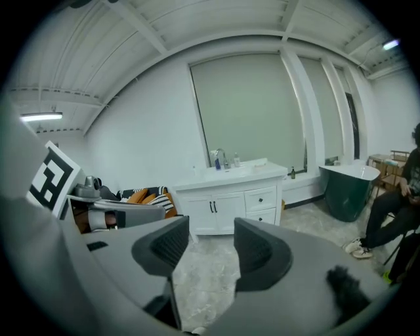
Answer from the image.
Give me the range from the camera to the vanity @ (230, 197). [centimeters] around 83.1 centimeters
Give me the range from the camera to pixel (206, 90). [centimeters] around 124.2 centimeters
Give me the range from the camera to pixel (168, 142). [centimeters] around 130.4 centimeters
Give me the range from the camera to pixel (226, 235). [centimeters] around 106.1 centimeters
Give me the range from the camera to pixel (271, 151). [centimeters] around 128.8 centimeters
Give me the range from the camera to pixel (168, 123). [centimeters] around 125.3 centimeters
